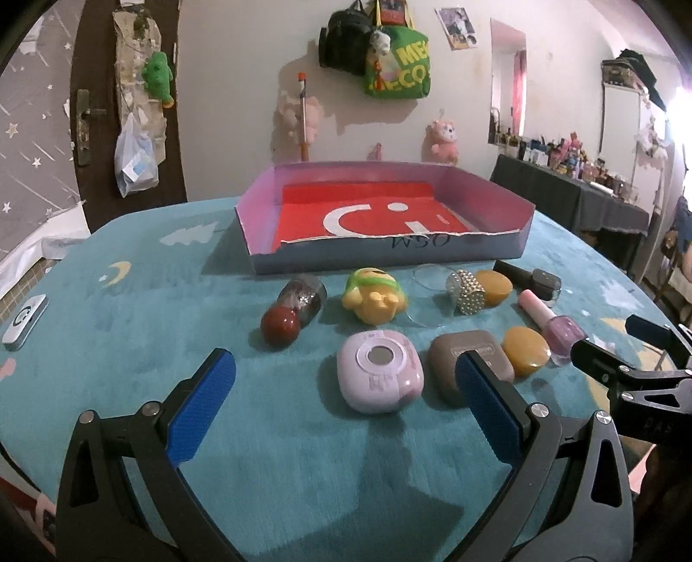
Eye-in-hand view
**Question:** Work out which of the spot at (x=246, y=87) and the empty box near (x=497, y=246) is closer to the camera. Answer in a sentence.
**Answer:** Of the spot at (x=246, y=87) and the empty box near (x=497, y=246), the shallower in depth is the empty box near (x=497, y=246).

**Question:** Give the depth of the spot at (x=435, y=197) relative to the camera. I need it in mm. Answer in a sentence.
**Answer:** The distance between the lens and the spot at (x=435, y=197) is 441 mm.

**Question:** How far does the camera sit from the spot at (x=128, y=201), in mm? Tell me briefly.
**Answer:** The spot at (x=128, y=201) is at a depth of 739 mm.

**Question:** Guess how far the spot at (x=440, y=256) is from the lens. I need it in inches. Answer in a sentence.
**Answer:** The spot at (x=440, y=256) appears at a camera distance of 10 in.

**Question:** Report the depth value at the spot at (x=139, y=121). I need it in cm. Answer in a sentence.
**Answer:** The z-distance from the camera to the spot at (x=139, y=121) is 67 cm.

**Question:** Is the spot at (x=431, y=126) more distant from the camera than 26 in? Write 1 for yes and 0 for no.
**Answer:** 1

